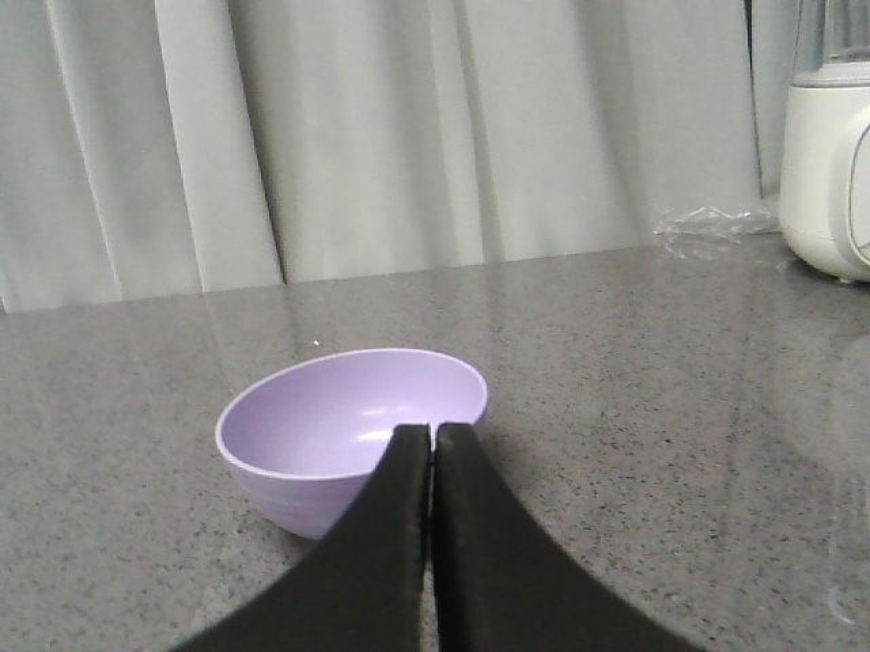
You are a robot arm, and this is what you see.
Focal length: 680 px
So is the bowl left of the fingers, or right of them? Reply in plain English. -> Left, I think.
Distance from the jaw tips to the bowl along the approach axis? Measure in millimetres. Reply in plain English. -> 224 mm more.
